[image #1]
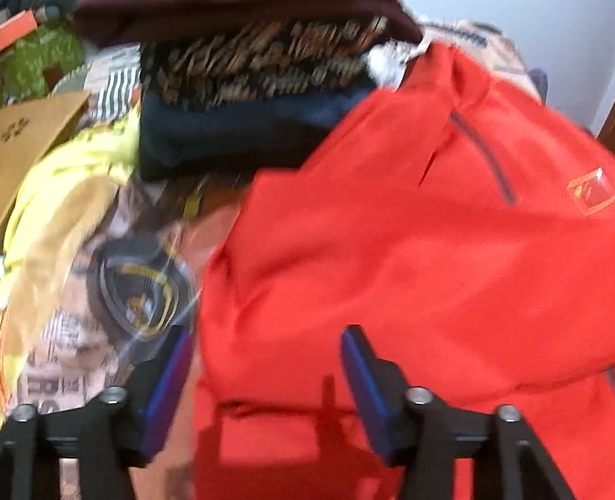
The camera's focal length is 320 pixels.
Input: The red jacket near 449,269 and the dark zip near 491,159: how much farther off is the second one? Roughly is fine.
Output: 0.06 m
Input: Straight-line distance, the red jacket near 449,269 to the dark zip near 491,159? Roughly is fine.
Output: 0.14 m
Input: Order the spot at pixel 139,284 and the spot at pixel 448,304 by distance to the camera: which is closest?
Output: the spot at pixel 448,304
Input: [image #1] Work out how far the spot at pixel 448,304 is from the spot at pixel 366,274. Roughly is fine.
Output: 0.06 m
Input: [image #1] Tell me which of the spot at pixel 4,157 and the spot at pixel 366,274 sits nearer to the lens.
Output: the spot at pixel 366,274
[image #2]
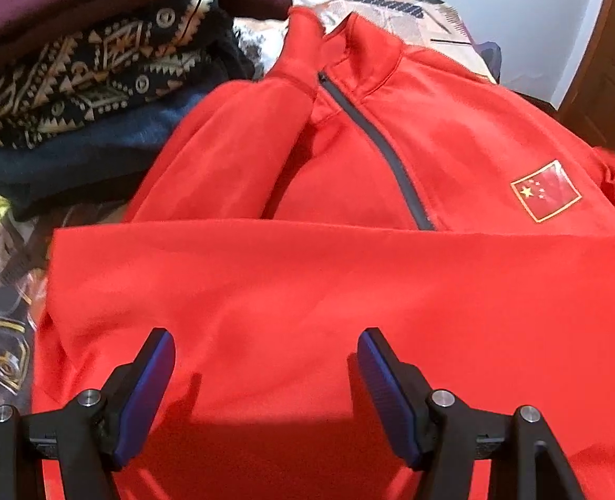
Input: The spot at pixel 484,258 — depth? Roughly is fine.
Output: 0.18 m
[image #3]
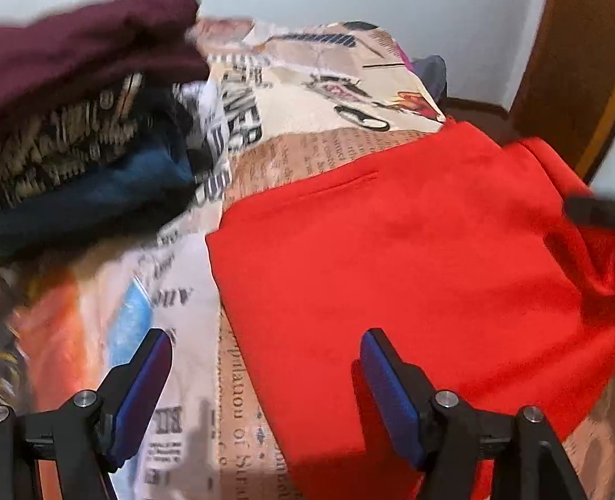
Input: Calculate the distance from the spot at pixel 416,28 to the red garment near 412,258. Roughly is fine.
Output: 1.66 m
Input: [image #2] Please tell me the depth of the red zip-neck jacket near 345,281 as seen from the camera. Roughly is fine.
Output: 0.18 m
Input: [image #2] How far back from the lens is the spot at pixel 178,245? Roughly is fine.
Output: 0.16 m
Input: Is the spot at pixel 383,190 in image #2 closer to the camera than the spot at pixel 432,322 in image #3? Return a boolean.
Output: false
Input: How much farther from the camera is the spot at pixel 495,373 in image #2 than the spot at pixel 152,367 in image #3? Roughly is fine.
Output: 0.05 m
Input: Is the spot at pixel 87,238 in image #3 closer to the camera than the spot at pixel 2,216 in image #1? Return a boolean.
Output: true
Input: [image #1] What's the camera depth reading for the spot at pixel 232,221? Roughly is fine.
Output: 0.30 m
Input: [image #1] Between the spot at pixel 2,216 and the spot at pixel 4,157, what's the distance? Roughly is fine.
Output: 0.17 m
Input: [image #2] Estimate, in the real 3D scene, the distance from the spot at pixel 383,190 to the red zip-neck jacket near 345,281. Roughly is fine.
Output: 0.07 m
